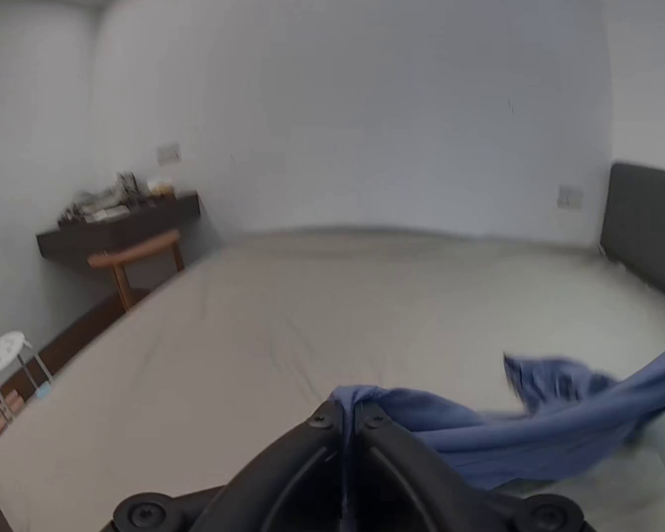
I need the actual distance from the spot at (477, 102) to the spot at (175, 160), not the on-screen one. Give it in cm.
160.7 cm
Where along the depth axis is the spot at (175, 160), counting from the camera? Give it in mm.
1396 mm
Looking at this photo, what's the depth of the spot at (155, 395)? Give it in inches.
17.3 in
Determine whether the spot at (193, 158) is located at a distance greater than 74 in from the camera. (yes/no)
no
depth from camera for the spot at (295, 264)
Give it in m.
1.021 m
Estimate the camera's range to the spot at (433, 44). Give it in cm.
97.7 cm
